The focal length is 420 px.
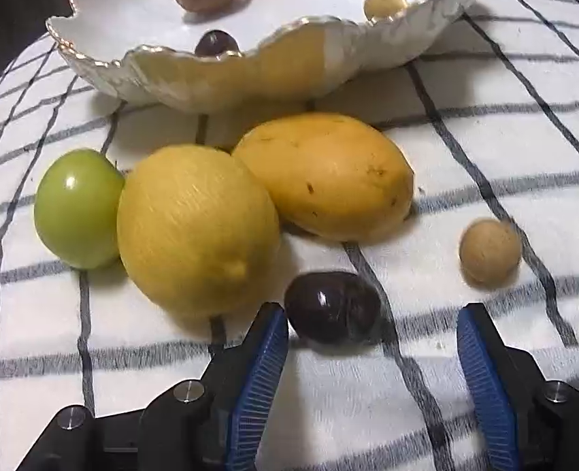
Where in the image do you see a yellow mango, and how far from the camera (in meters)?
(325, 176), 0.138 meters

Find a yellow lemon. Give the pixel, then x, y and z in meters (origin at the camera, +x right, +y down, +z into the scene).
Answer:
[197,230], at (-0.026, -0.001, 0.116)

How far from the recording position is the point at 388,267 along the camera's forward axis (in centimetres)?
14.9

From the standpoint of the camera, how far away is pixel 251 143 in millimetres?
163

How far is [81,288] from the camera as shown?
16.8cm

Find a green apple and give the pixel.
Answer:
(78,207)

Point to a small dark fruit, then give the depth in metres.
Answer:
(215, 43), 0.213 metres

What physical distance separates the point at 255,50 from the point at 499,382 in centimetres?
13.2

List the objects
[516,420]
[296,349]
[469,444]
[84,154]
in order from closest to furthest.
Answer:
1. [516,420]
2. [469,444]
3. [296,349]
4. [84,154]

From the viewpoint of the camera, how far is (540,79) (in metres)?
0.194

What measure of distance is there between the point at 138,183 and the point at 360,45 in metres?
0.099

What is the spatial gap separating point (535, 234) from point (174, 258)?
13.1 cm

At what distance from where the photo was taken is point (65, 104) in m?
0.264

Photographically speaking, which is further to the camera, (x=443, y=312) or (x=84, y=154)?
(x=84, y=154)

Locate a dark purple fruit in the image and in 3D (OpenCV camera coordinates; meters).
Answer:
(333, 299), at (0.012, 0.018, 0.118)

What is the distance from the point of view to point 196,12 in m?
0.274

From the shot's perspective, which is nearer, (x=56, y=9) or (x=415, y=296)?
(x=415, y=296)

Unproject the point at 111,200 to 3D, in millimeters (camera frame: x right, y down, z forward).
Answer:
(-68, -12, 150)

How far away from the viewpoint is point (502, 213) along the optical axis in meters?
0.152

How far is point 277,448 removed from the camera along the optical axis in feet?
0.389

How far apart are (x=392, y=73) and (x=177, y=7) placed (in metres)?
0.192

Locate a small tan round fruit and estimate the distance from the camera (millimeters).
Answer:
(489,252), 126 millimeters

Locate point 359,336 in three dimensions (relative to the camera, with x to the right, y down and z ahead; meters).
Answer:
(0.020, 0.030, 0.121)
